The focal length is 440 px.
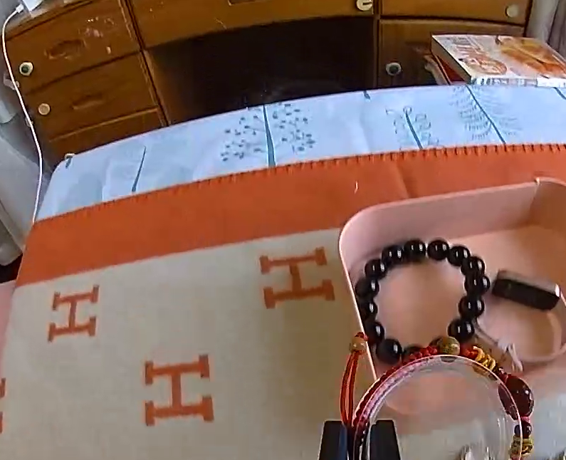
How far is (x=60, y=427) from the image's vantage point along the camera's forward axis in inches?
9.81

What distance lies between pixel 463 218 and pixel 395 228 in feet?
0.16

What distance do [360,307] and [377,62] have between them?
812 millimetres

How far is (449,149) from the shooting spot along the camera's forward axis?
14.04 inches

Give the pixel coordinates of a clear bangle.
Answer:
[445,412]

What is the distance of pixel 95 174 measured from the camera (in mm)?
422

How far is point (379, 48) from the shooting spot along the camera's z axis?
899mm

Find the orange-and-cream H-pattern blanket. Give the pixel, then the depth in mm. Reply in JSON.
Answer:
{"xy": [181, 384], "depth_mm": 257}

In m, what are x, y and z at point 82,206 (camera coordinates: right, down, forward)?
(-0.192, -0.031, 0.391)

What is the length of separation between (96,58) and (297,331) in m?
0.89

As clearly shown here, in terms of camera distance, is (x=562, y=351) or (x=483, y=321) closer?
(x=562, y=351)

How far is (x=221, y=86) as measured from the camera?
1.25 metres

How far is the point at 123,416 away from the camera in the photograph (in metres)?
0.25

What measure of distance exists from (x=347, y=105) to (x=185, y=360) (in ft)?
0.94

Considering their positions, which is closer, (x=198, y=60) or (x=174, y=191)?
(x=174, y=191)

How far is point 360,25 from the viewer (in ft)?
3.00

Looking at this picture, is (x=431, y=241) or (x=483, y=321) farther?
(x=431, y=241)

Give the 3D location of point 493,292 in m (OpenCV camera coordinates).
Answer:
(0.133, 0.036, 0.254)

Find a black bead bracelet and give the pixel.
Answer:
[423, 298]

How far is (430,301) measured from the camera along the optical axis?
0.866 ft
